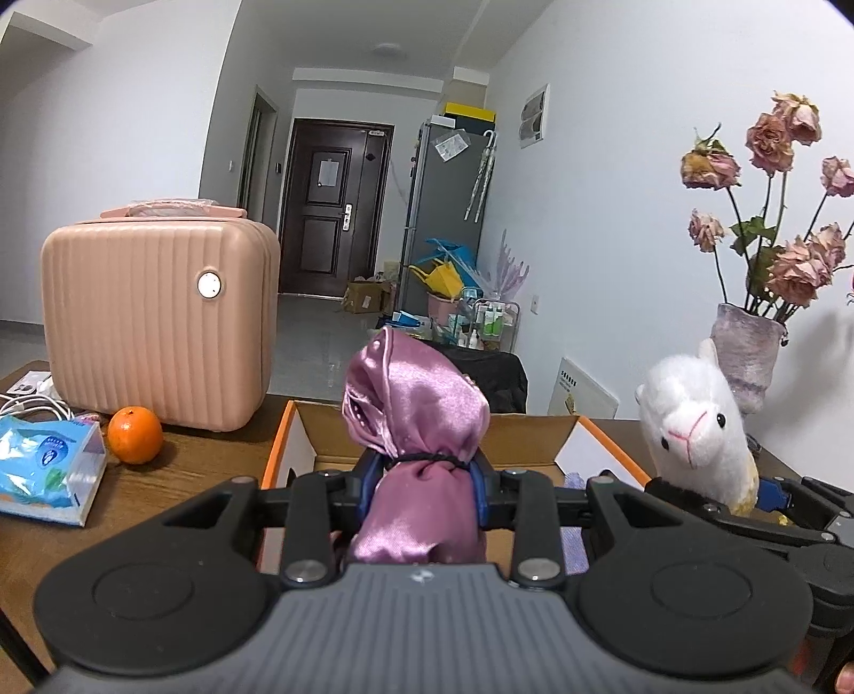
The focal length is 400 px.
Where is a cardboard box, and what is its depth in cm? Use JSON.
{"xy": [363, 297], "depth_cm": 415.7}
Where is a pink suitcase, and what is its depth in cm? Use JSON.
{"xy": [158, 297], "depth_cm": 34.1}
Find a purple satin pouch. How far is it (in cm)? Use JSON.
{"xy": [407, 401], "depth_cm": 13.4}
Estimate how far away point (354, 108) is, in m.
3.91
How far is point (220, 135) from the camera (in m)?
2.23
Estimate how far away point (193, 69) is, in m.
1.80
